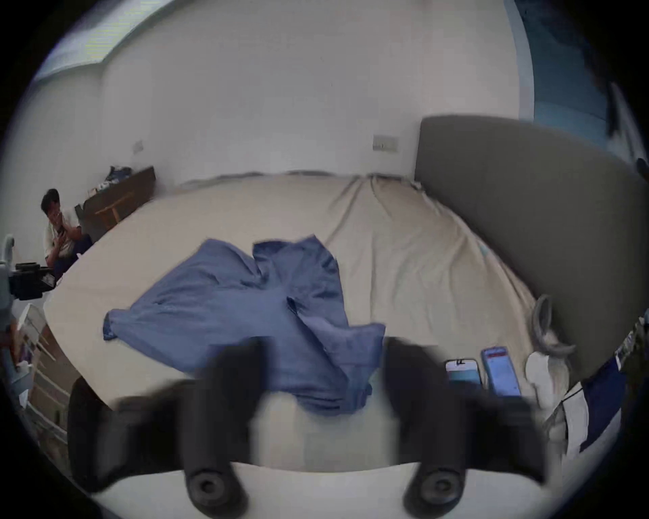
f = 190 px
- Tell me which of the spot at pixel (280, 306) and the spot at pixel (373, 398) sits nearer to the lens. Reply in plain English.
- In the comparison between the spot at pixel (280, 306) and the spot at pixel (373, 398), the closer to the camera is the spot at pixel (373, 398).
- how far between the spot at pixel (280, 306) and the spot at pixel (339, 296)
(Unit: mm) Reply in plain English.
- Between the spot at pixel (280, 306) and the spot at pixel (339, 296), the distance is 118 mm.
- Is the spot at pixel (220, 205) nearer than 500 mm to the camera or not? True or false?
- False
